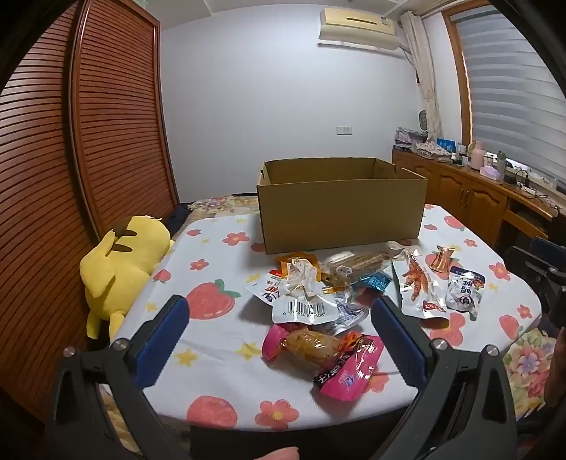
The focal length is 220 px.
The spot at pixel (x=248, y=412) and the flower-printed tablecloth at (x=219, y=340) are 9.6 centimeters apart.
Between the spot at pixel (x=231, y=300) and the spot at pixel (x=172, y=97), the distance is 235.0 centimeters.
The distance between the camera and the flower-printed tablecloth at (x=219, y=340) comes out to 22.2 centimeters.
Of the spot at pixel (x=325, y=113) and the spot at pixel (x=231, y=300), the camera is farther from the spot at pixel (x=325, y=113).
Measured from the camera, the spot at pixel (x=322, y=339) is 18.1 centimeters away.
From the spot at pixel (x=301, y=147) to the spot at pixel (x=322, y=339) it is 216.8 centimeters.
